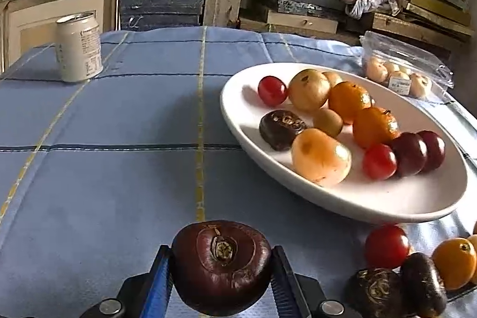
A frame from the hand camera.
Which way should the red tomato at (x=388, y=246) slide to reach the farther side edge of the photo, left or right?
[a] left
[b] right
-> [a]
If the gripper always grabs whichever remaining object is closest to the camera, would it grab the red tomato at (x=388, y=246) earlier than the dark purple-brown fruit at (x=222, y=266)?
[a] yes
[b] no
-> [b]
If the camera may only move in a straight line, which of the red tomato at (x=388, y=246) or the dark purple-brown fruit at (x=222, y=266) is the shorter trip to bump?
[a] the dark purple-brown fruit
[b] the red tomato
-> [a]
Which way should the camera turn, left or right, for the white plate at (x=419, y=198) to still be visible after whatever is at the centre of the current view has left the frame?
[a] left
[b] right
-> [b]
